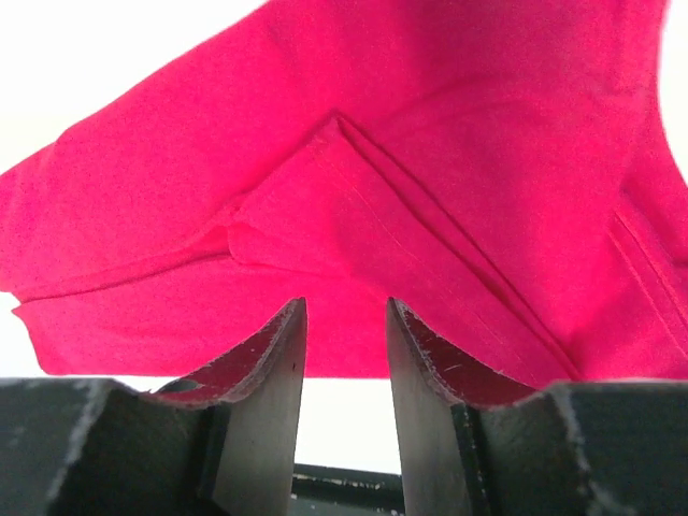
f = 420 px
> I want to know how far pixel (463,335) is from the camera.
23.9 cm.
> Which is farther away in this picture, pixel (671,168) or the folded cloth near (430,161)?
The folded cloth near (430,161).
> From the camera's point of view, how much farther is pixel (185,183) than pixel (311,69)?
5.9 cm.
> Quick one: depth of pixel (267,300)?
29.3 cm.
